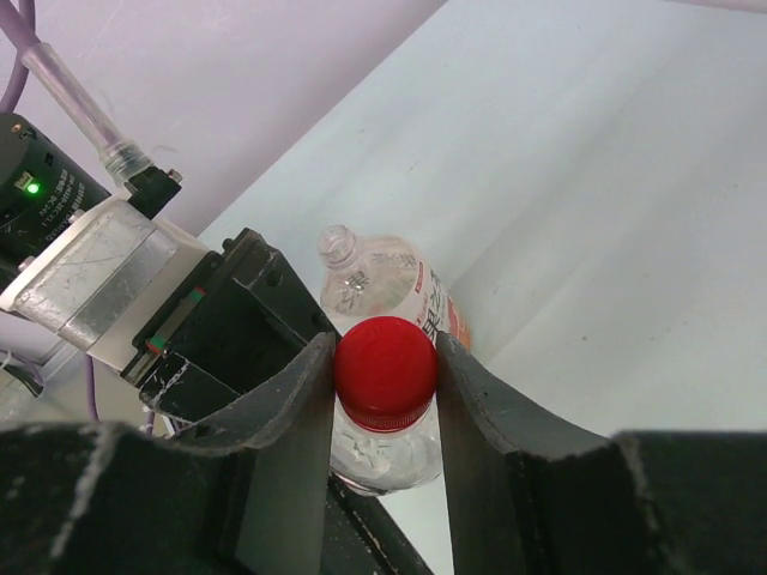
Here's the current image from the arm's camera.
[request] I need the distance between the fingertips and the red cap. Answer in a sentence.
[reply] The fingertips are 1.6 cm from the red cap.
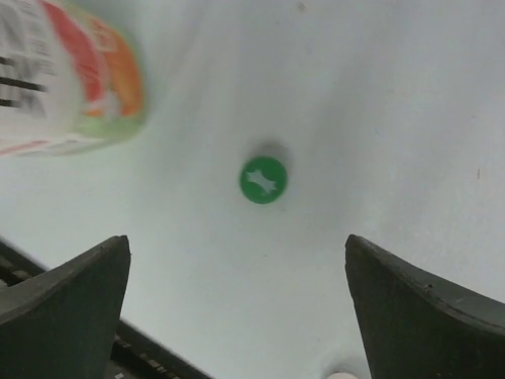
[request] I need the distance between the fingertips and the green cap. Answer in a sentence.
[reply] The fingertips are 10.3 cm from the green cap.
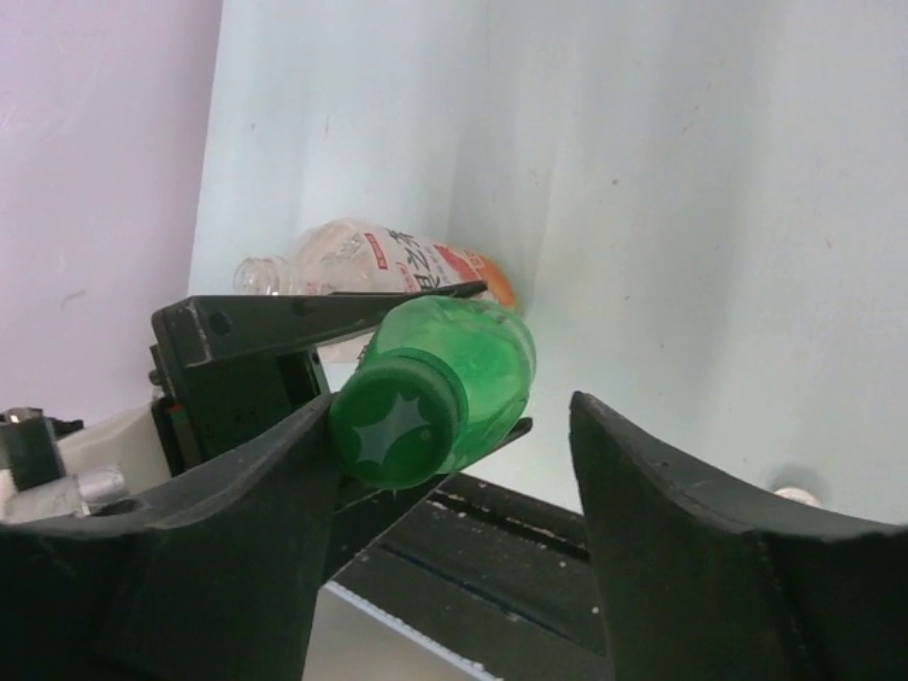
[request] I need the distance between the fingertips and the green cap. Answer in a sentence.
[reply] The fingertips are 3.0 cm from the green cap.
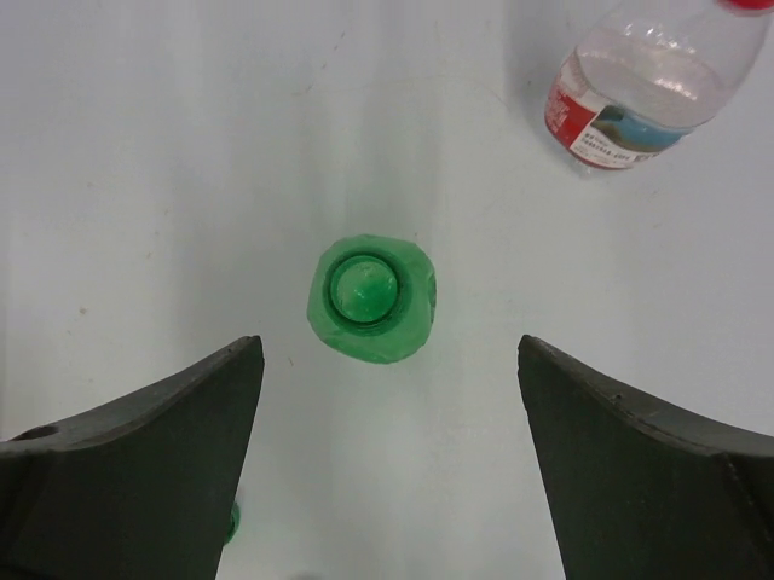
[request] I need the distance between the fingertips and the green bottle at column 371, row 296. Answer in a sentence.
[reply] The fingertips are 1.8 cm from the green bottle at column 371, row 296.
